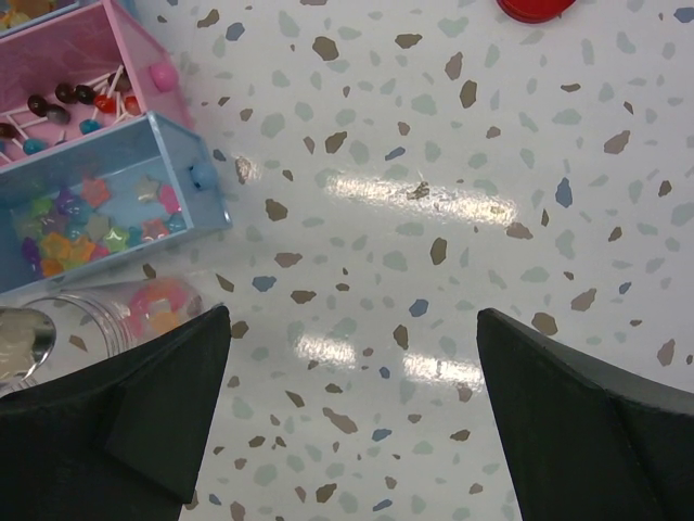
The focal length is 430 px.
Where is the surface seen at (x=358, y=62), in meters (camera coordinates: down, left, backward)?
(-0.154, -0.002, -0.320)

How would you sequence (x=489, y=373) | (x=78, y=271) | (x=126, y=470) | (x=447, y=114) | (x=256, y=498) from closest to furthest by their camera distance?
1. (x=126, y=470)
2. (x=489, y=373)
3. (x=78, y=271)
4. (x=447, y=114)
5. (x=256, y=498)

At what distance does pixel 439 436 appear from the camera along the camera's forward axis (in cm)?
33.2

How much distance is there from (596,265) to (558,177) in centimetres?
7.2

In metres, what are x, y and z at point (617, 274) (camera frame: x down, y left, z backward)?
(0.005, -0.198, -0.320)

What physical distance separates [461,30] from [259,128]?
0.551 ft

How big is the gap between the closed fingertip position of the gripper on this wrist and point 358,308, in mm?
181

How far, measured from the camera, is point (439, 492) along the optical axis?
334 mm

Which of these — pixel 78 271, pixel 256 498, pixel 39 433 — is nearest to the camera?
pixel 39 433

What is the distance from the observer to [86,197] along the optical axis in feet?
1.06

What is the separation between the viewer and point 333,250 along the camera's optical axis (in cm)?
32.8

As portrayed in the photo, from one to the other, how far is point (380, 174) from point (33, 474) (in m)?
0.29

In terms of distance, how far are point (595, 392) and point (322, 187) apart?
27.2cm

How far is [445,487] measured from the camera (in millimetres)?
334

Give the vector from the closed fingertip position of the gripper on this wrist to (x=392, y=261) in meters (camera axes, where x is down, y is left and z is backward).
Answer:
(-0.023, -0.029, -0.177)

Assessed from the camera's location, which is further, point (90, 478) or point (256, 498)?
point (256, 498)

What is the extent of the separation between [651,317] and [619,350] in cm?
3.4

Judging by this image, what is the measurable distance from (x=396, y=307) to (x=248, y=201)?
0.14m

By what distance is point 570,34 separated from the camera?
0.31 meters

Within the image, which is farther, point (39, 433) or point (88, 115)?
point (88, 115)

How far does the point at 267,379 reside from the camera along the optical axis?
0.34 metres

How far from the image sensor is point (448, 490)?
334 mm

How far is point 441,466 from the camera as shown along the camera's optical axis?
13.12 inches

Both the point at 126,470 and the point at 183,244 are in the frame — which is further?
the point at 183,244

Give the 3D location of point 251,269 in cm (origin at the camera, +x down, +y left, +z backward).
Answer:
(0.2, 8.1, -33.2)

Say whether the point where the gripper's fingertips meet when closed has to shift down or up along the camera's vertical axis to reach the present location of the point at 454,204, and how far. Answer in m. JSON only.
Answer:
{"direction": "up", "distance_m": 0.065}

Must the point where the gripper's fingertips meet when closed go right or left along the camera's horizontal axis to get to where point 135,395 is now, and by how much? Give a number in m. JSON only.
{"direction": "left", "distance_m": 0.043}
